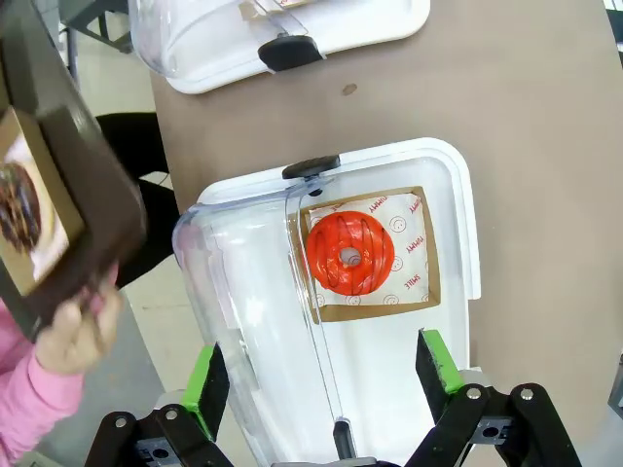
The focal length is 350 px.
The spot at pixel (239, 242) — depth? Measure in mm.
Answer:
Roughly 416 millimetres.
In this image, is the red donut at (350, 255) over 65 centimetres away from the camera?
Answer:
No
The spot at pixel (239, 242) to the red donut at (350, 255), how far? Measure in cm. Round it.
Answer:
~14 centimetres
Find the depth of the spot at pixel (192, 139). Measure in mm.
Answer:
Depth: 400 millimetres.
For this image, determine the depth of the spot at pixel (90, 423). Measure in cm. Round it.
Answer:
About 216 centimetres.
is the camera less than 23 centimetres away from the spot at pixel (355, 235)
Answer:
No
